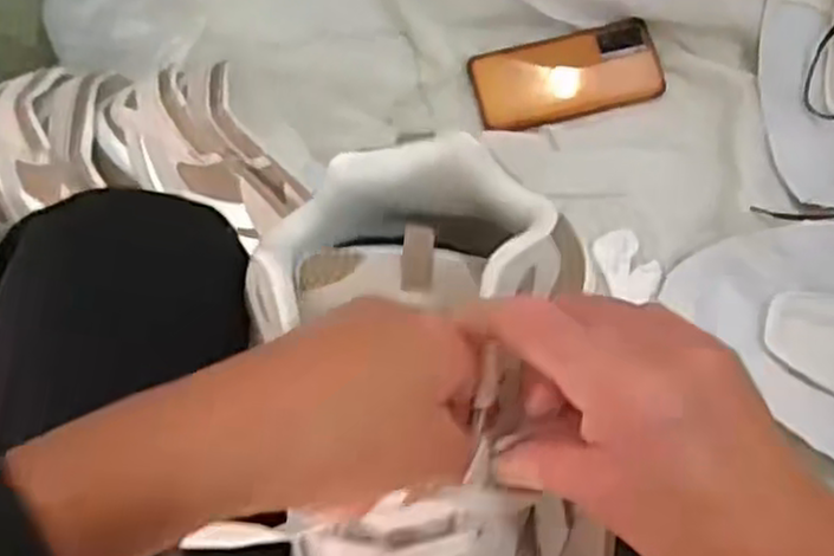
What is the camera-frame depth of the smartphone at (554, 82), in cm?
77.6
